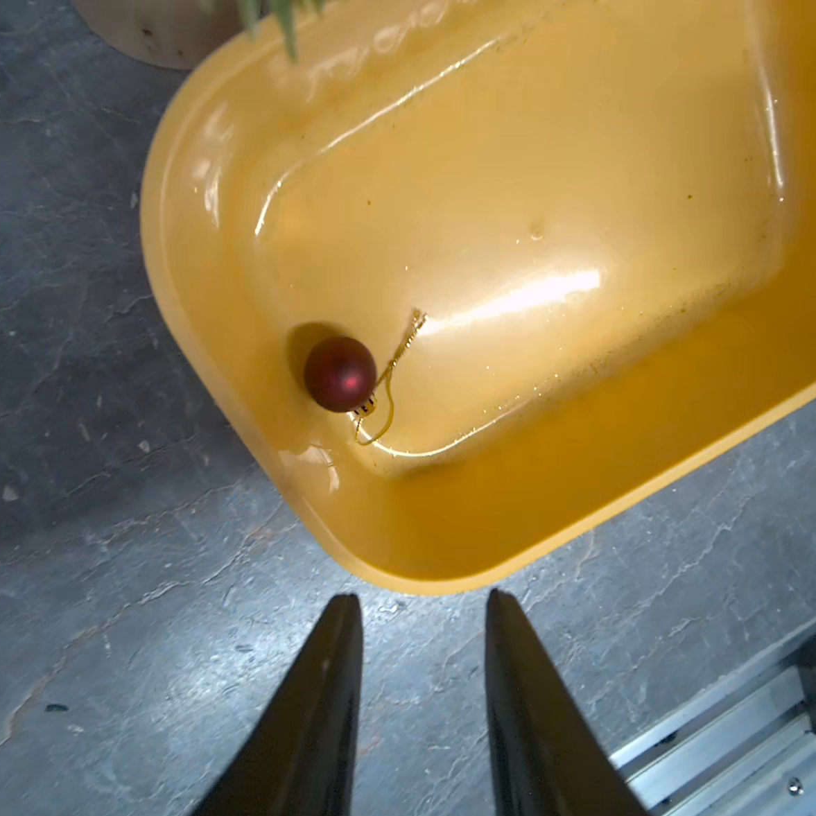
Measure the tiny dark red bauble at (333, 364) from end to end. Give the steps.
True size ≈ 2.7 cm
Edge pixels: (318, 343), (361, 403)
Size in the image = √((361 − 318)² + (403 − 343)²) = 74 px
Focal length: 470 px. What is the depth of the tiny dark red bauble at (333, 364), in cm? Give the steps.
Depth = focal length × true size ÷ size in the image = 470 × 2.7 ÷ 74 = 17.1 cm
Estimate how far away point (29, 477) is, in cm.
17.0
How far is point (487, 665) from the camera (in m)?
0.098
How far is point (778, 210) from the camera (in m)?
0.214
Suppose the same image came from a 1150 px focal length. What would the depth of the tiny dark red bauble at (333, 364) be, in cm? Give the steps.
Depth = focal length × true size ÷ size in the image = 1150 × 2.7 ÷ 74 = 42.0 cm
